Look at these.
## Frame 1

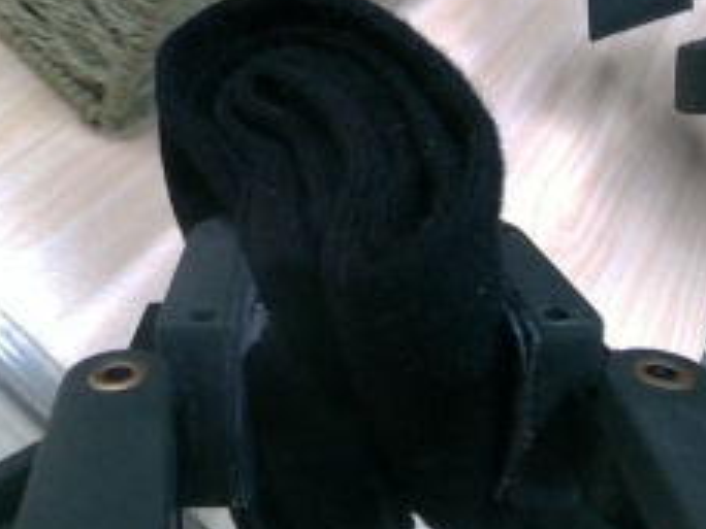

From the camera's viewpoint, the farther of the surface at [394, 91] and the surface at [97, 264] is the surface at [97, 264].
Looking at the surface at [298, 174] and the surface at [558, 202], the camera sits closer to the surface at [298, 174].
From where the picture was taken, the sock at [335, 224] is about 7 centimetres away.
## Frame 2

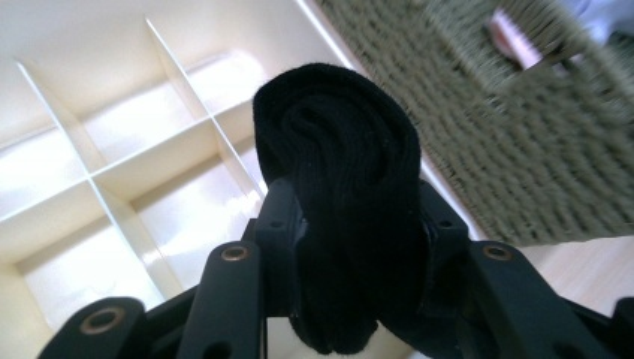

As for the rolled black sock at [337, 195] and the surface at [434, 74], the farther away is the surface at [434, 74].
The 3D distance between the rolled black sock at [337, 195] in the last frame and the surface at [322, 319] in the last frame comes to 3 centimetres.
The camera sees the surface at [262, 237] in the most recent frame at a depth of 7 centimetres.
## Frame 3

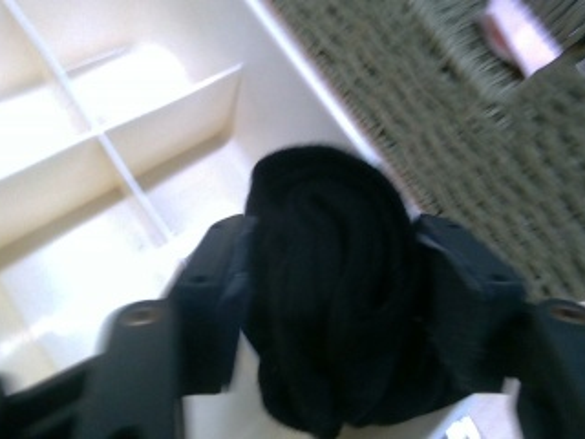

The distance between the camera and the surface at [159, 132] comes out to 15 centimetres.
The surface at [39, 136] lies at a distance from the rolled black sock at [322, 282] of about 15 centimetres.
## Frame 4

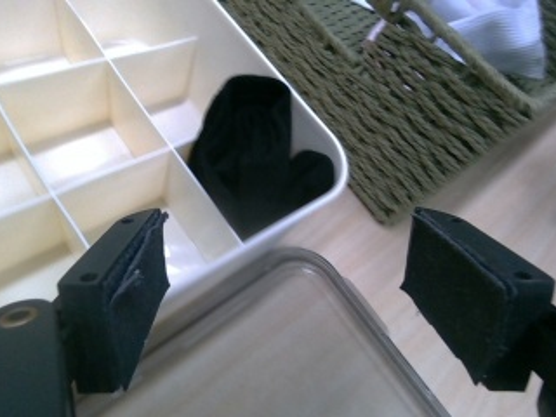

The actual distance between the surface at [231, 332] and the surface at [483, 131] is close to 16 centimetres.
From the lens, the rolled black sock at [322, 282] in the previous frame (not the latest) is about 9 centimetres away.
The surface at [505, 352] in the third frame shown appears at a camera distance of 7 centimetres.
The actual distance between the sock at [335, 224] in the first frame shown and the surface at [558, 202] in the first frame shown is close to 21 centimetres.
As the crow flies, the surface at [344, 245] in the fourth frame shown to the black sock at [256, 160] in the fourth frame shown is 11 centimetres.
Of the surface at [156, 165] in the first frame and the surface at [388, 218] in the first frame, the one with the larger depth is the surface at [156, 165] in the first frame.
